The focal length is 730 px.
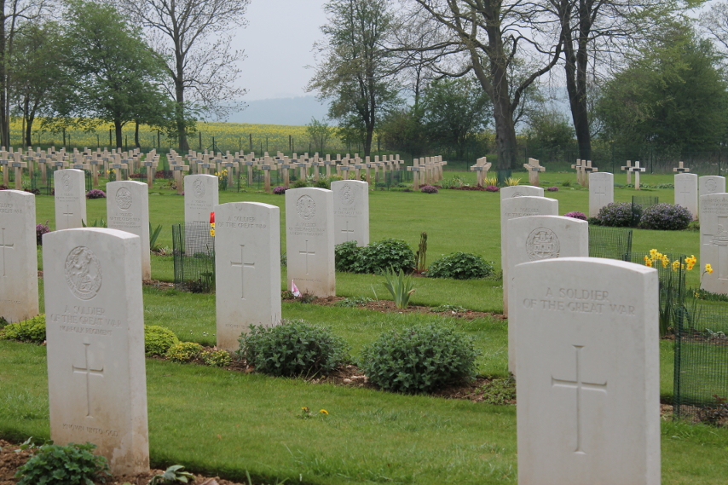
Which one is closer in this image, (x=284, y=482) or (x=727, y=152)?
(x=284, y=482)

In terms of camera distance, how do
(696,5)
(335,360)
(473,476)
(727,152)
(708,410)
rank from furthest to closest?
(727,152), (696,5), (335,360), (708,410), (473,476)

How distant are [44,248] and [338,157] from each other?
31.2 m

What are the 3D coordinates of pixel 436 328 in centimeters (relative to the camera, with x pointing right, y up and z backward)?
(70, -83, -702)

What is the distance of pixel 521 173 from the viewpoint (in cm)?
4484

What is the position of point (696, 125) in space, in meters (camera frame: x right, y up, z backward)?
(23.44, 8.22, -51.22)

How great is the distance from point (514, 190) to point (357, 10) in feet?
149

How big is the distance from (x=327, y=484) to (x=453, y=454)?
93 centimetres

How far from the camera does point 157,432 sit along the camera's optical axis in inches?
216

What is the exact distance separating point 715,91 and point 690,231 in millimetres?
36464

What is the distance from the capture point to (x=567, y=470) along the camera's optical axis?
13.1ft

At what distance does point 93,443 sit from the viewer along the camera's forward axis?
196 inches

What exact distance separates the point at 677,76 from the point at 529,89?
18.0 metres

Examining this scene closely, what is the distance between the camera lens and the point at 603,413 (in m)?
3.88

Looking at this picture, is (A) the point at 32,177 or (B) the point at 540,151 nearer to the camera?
(A) the point at 32,177

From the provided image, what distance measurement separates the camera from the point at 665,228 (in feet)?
66.2

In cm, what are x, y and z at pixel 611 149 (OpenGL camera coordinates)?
(1759, 660, -5166)

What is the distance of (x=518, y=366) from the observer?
414cm

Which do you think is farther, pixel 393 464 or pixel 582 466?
pixel 393 464

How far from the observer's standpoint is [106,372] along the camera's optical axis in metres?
4.93

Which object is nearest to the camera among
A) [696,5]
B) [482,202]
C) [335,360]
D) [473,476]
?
[473,476]

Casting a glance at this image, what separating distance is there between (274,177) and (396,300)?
1117 inches

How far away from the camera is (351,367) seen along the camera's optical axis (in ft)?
24.6
